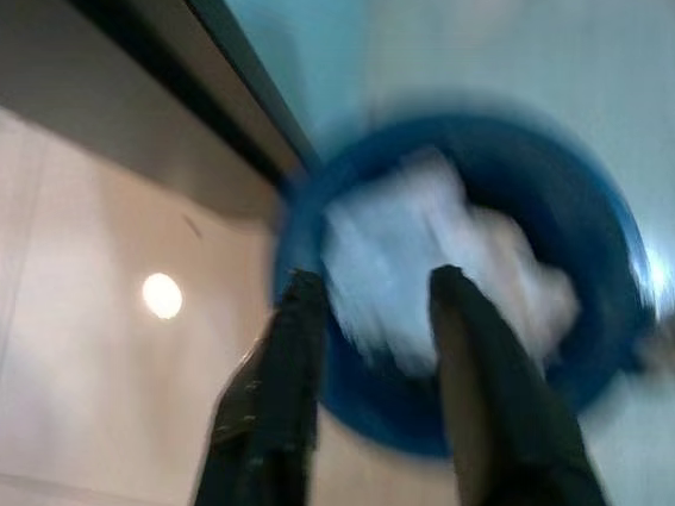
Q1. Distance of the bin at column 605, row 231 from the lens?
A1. That's 14.6 in.

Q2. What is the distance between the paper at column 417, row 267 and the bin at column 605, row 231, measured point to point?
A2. Estimated: 6.6 in.

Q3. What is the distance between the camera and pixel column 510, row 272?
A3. Looks like 18.2 in.

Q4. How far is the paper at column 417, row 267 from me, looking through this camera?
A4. That's 18.8 in.

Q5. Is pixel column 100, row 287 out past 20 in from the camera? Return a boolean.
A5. true

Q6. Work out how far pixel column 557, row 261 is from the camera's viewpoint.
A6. 17.5 in, roughly.

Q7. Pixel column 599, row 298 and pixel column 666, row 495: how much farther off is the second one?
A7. Pixel column 666, row 495 sits 8.6 in further back.

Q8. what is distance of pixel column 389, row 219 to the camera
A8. Maybe 19.0 in.

